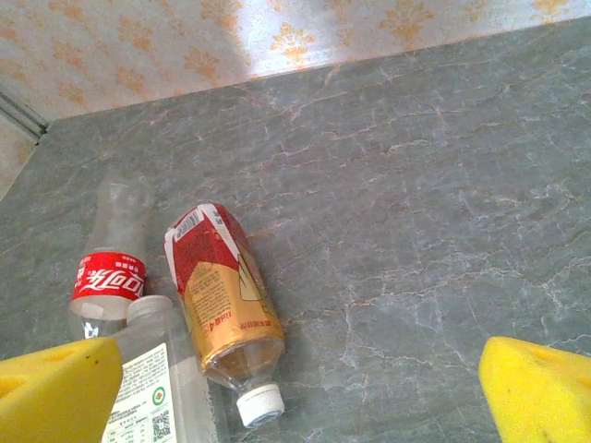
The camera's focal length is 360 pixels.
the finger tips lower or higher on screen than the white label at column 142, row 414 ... Higher.
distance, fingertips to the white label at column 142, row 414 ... 0.223 m.
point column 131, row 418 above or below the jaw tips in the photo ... Below.
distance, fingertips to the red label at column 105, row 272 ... 0.304 m.
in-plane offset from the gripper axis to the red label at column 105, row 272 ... Left: 0.182 m, then down: 0.121 m.
